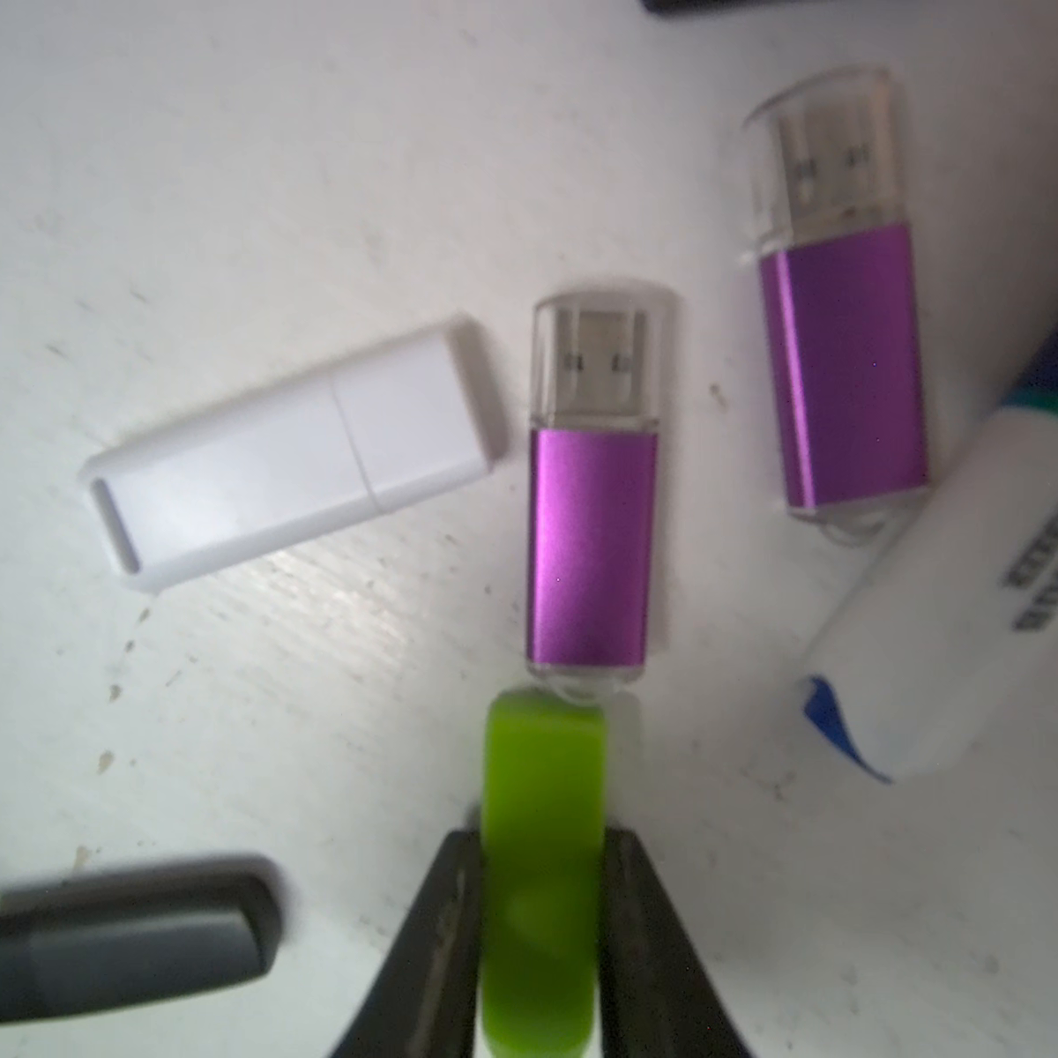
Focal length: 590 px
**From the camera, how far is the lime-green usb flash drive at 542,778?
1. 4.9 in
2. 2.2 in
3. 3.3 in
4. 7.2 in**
3.

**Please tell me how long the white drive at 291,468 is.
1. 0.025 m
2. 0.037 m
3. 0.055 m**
3.

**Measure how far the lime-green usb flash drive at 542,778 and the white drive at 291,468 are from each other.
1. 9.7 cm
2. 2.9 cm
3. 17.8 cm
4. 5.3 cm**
4.

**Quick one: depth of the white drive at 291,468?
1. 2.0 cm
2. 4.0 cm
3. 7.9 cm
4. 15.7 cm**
3.

